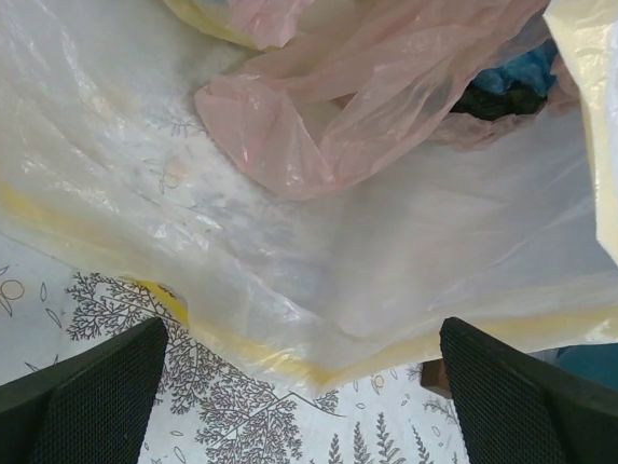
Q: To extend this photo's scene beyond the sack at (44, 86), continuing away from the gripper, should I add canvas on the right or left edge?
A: left
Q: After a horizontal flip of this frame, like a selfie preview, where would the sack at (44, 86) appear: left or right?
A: right
